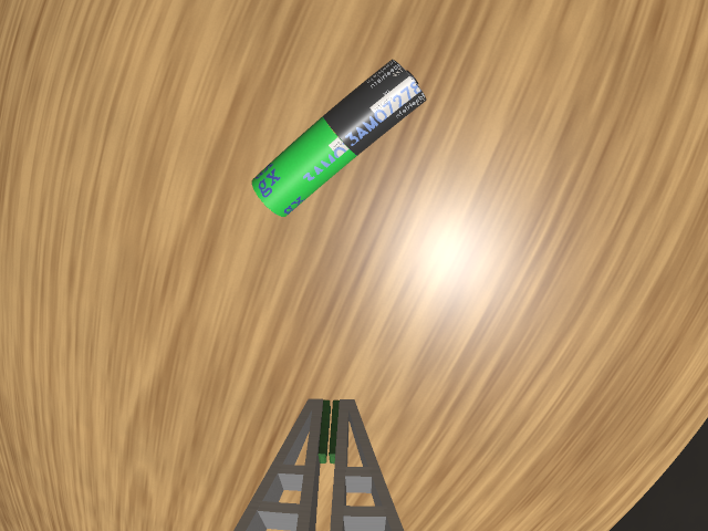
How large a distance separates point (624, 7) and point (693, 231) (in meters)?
0.098

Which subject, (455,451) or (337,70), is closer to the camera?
(337,70)

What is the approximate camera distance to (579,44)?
0.420ft

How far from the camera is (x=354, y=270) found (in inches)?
6.47

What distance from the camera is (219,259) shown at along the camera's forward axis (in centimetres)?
17.0

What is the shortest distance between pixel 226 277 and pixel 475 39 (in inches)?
5.32

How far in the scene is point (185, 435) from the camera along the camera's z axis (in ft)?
0.665

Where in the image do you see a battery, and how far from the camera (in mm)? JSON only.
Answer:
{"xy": [337, 137], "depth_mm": 132}

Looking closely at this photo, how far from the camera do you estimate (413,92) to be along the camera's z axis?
0.415ft

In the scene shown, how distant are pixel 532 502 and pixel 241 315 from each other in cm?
18.2

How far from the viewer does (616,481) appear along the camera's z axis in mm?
184

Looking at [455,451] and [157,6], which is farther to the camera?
[455,451]

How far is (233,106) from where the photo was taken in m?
0.150

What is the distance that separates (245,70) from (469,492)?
0.729 ft

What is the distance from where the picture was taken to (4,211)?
0.178 meters

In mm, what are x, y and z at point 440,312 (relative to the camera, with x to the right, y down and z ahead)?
(34, 19, 165)

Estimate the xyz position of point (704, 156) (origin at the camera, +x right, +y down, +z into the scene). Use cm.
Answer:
(14.7, -4.6, 13.2)

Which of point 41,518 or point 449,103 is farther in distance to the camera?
point 41,518
